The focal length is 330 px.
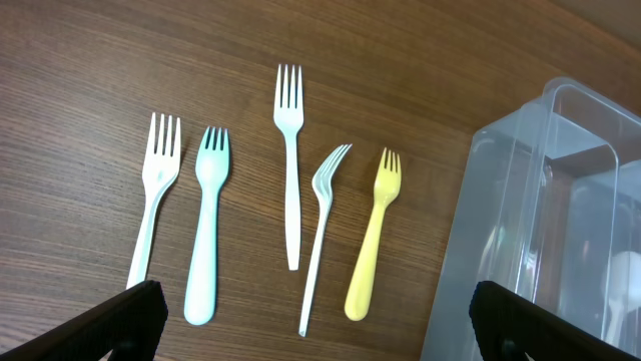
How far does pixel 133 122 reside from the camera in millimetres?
263

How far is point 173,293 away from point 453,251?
250 millimetres

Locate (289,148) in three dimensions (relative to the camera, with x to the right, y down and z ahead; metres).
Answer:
(-0.028, -0.029, 0.291)

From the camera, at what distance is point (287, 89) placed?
0.995 ft

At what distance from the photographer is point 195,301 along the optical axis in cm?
24.8

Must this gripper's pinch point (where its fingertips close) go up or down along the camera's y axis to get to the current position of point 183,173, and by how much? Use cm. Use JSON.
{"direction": "up", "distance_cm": 4.0}

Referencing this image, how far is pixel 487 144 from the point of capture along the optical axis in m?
0.325

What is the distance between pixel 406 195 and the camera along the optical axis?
0.319 meters

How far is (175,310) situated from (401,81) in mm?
298

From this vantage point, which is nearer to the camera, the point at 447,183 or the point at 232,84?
the point at 232,84

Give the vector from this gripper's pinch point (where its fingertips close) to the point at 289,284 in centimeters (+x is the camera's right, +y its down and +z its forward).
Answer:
(-2.5, 5.3, 17.9)

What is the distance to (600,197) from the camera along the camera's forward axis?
1.259 feet

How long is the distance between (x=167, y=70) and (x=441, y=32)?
0.294 meters

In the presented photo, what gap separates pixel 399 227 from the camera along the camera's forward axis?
1.020 ft

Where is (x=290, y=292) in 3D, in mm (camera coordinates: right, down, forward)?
(-25, 93, 273)

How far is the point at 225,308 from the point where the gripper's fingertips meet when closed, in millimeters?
191

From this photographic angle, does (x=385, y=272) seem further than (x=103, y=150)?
Yes

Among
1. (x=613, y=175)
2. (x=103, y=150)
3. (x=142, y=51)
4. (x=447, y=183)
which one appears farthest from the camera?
(x=613, y=175)

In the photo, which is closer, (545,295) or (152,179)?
(152,179)

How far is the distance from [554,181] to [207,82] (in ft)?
1.277

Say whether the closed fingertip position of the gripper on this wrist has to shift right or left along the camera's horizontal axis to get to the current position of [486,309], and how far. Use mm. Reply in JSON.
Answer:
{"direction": "right", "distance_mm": 46}

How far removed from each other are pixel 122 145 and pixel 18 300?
126mm

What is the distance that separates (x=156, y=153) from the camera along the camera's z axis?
0.852 ft

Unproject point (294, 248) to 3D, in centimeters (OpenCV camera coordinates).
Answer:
(-2.2, 5.7, 27.7)

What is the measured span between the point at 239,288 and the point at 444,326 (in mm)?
180

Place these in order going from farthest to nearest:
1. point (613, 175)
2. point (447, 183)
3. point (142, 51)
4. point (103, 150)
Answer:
point (613, 175) > point (447, 183) > point (142, 51) > point (103, 150)

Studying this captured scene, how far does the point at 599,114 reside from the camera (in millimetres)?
283
